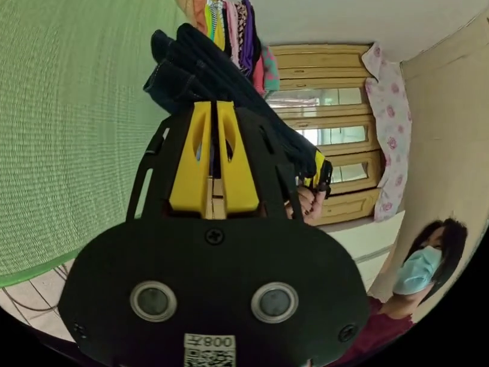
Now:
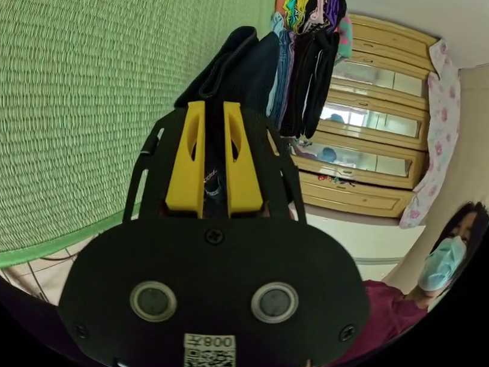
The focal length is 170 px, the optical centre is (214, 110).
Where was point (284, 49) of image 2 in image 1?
hidden
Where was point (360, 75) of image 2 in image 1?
[296, 100]
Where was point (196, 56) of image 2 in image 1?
[107, 136]
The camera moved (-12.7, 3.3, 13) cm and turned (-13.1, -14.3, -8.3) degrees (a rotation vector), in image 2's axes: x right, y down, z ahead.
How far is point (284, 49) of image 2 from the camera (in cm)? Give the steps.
Match in image 1: hidden, so can't triangulate
Depth by eye ~ 69.9 cm
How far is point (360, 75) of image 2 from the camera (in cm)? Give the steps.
Match in image 1: (296, 100)
Lens distortion: too large to triangulate
Depth by eye ~ 136.9 cm
